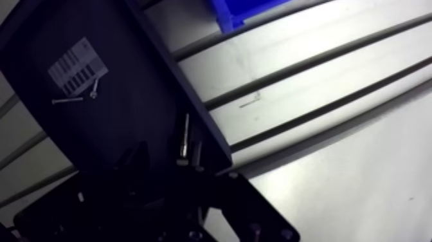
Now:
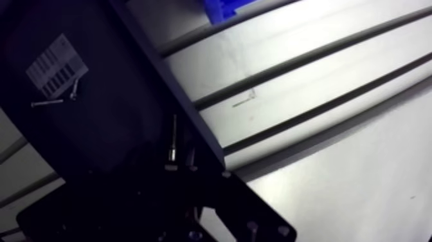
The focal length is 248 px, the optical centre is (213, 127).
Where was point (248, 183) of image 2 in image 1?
[252, 180]
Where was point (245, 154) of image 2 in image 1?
[250, 151]
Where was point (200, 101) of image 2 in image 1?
[209, 102]
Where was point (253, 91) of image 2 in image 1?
[258, 93]
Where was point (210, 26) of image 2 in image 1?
[220, 33]
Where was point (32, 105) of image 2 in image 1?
[53, 102]
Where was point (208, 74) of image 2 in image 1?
[218, 77]
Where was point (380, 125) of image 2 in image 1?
[378, 127]
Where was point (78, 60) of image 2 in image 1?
[99, 62]
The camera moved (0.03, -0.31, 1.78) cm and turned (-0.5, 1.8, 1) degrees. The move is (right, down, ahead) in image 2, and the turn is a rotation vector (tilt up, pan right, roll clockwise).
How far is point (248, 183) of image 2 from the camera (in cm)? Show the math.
In image 1: (252, 180)
Lens distortion: small
With the camera's turn undone = (252, 180) rotated by (0.5, -1.8, -1) degrees = (245, 177)
Parallax in y = 177 - 183 = -6 px, too small to triangulate
Estimated depth ≈ 22.2 cm
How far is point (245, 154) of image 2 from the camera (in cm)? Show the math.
In image 1: (250, 151)
Lens distortion: small
With the camera's turn undone = (250, 151) rotated by (0.5, -1.8, -1) degrees = (242, 148)
Parallax in y = 148 - 154 = -6 px, too small to triangulate
Estimated depth ≈ 21.9 cm
